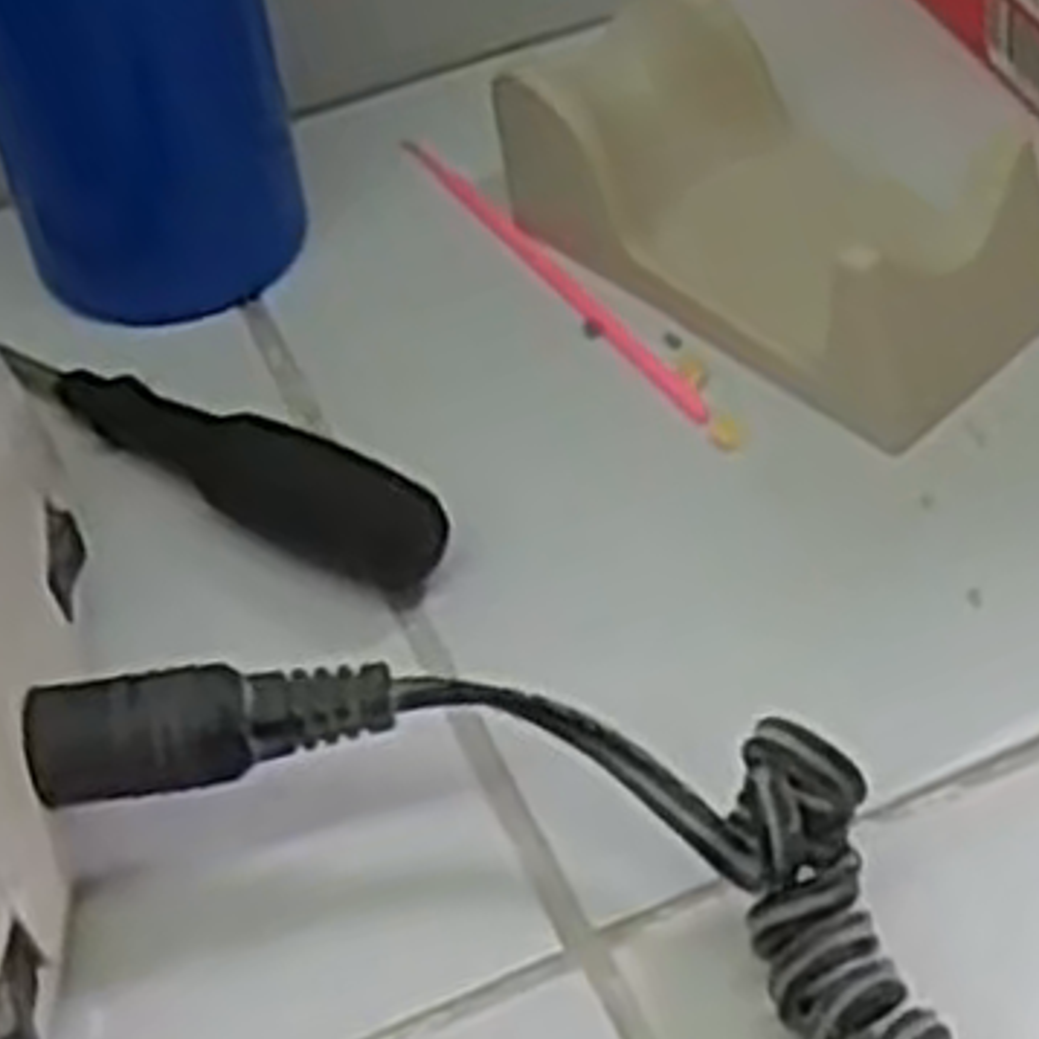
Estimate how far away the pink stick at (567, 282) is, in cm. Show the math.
Edge pixels: (405, 139), (710, 421)
Actual size ~ 7.3 cm
Apparent size = sqrt((710 - 405)**2 + (421 - 139)**2) = 415 px
Focal length ~ 2060 px
Distance from the camera = focal length * actual size / apparent size = 2060 * 7.3 / 415 = 36.2 cm
